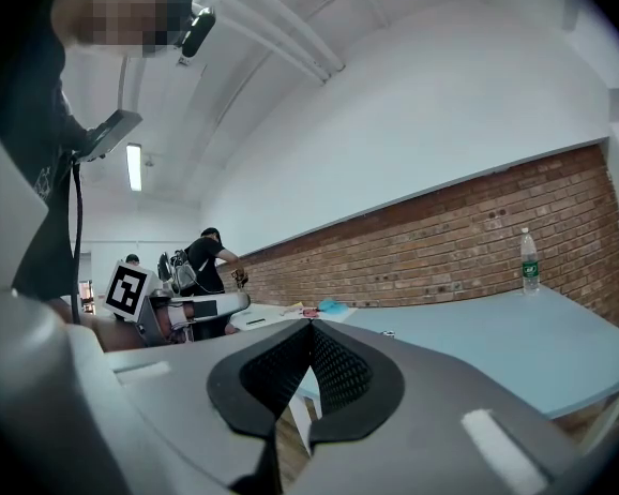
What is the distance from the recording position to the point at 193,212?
11.196ft

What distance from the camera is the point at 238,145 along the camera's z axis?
2.083 meters

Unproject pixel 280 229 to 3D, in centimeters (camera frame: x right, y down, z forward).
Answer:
(-27.2, -16.3, 147.2)

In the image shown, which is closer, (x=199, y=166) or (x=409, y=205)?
(x=409, y=205)

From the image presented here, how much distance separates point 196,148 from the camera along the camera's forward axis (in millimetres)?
1997

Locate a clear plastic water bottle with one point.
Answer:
[528, 264]

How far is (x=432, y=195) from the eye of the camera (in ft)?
2.566

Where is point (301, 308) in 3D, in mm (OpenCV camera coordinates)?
(-69, 514, 1325)

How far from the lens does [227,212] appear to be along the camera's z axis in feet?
7.579

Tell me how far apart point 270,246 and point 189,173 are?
95.52 inches

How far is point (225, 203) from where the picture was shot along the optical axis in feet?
7.810

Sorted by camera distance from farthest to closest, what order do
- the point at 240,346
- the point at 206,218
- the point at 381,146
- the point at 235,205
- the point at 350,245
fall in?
the point at 206,218
the point at 235,205
the point at 350,245
the point at 381,146
the point at 240,346

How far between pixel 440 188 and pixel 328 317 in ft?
3.422

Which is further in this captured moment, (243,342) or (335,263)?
(335,263)

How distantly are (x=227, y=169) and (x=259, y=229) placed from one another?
1.536m

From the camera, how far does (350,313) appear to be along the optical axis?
1.041m

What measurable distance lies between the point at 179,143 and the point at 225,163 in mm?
823

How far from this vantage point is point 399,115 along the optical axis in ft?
2.441
